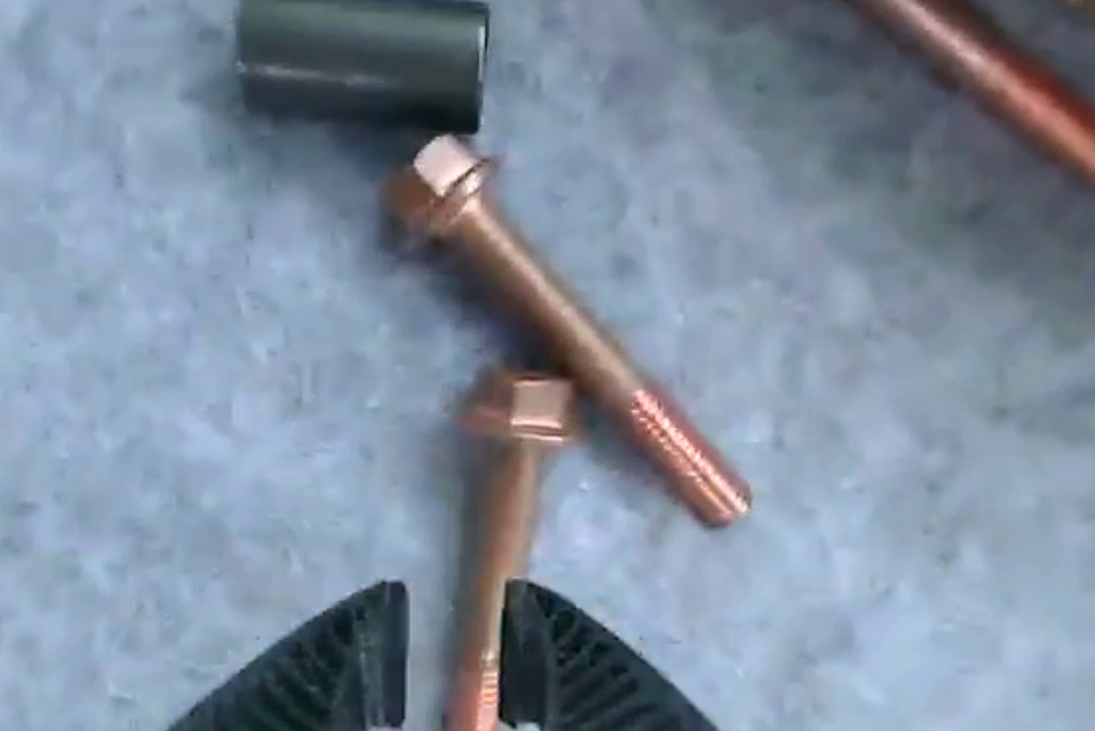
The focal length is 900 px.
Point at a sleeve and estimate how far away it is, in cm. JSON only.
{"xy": [363, 50], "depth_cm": 12.1}
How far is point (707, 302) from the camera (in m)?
0.14
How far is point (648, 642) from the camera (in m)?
0.15
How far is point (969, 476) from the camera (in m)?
0.15
